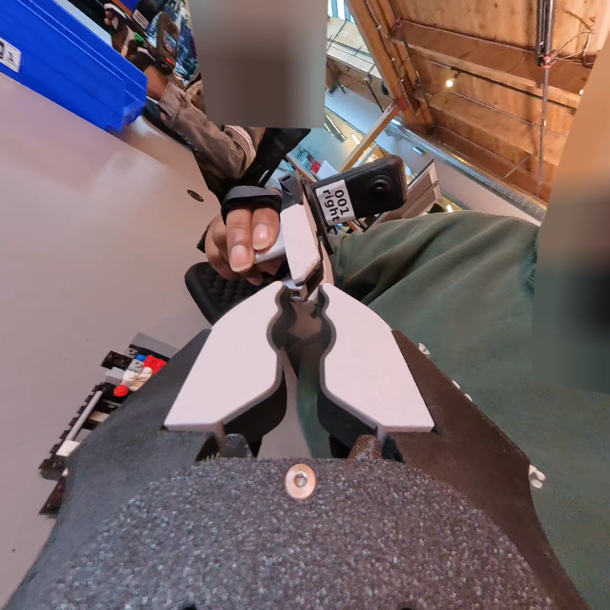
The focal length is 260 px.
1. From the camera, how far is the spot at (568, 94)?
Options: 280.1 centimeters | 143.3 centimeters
280.1 centimeters
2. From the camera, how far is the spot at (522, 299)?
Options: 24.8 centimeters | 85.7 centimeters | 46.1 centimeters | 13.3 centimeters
24.8 centimeters
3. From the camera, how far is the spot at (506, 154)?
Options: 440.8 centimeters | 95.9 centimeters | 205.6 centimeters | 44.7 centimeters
440.8 centimeters
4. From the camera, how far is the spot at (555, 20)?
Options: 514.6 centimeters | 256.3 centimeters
256.3 centimeters
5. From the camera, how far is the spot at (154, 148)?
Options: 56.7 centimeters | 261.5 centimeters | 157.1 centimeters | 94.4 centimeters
56.7 centimeters
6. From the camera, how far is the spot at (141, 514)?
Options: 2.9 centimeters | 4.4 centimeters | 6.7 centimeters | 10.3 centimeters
4.4 centimeters
